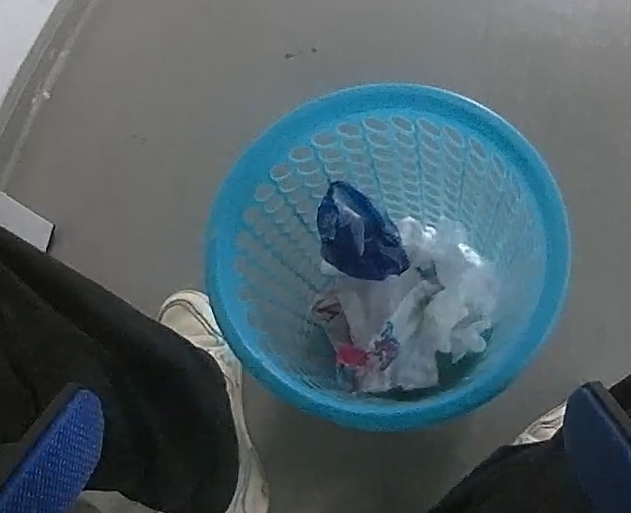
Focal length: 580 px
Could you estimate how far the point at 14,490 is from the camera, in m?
About 0.079 m
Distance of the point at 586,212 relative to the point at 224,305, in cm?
About 49.9 cm
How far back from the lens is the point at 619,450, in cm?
About 9.2 cm
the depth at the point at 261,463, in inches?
About 29.9 in
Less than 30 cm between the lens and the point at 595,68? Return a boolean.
False
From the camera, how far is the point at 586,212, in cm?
About 72.0 cm
